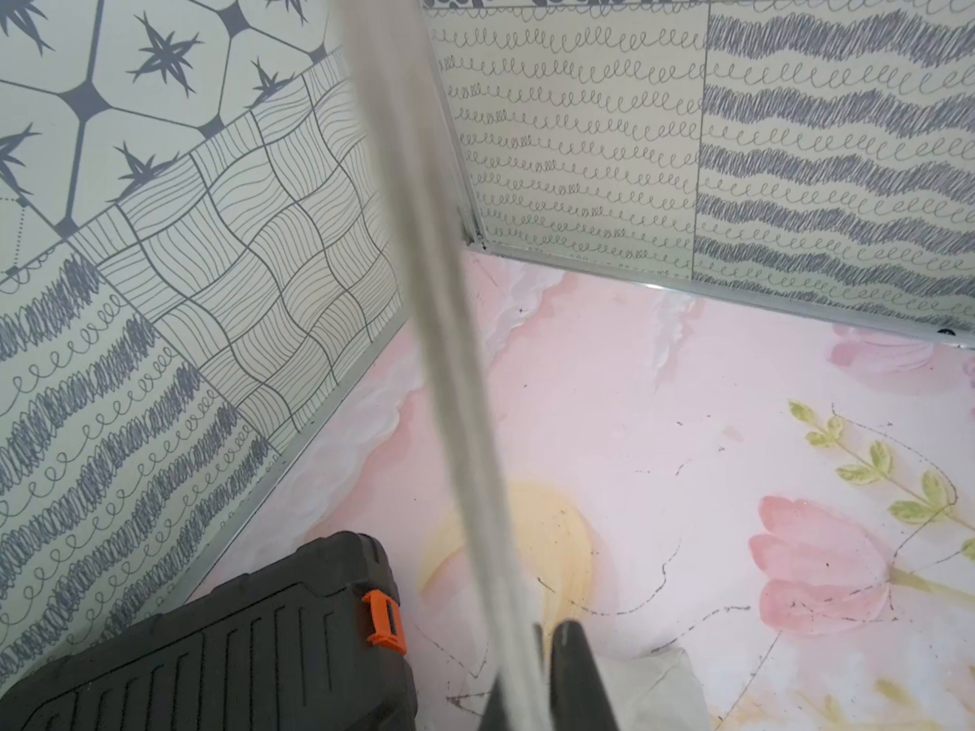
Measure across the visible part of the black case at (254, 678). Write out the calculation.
Physical span ≈ 27.8 cm
Endpoints: (23, 678), (412, 678)
Span in the image = 412 − 23 = 389 px
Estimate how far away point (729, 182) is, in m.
0.55
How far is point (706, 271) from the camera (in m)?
0.65
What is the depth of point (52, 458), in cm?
37.1
